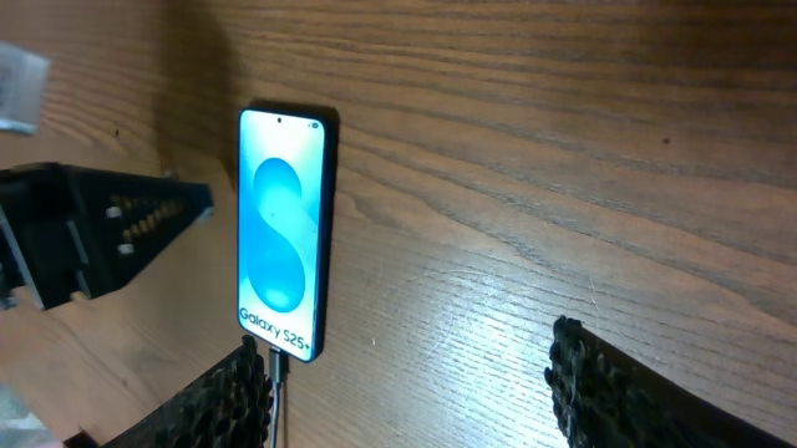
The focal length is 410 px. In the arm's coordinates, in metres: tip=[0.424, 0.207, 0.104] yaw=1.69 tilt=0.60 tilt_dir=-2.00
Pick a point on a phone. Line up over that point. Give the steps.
Phone: pixel (287, 237)
Spot straight below the gripper: (515, 269)
Error right in the picture ≈ -0.140 m
Error up in the picture ≈ 0.004 m
Picture right, in the arm's axes = (cos(yaw), sin(yaw)) = (cos(1.69), sin(1.69)) = (-0.119, 0.993)
Picture up, in the arm's axes = (-sin(yaw), cos(yaw)) = (-0.993, -0.119)
Move = error right × picture right + error up × picture up = -0.140 × (-0.119, 0.993) + 0.004 × (-0.993, -0.119) = (0.013, -0.139) m
New position = tip + move = (0.424, 0.207) + (0.013, -0.139) = (0.437, 0.068) m
Distance to move = √(0.013² + (-0.139)²) = 0.140 m
Lined up already (within 0.02 m)? 0.140 ≥ 0.02, so no
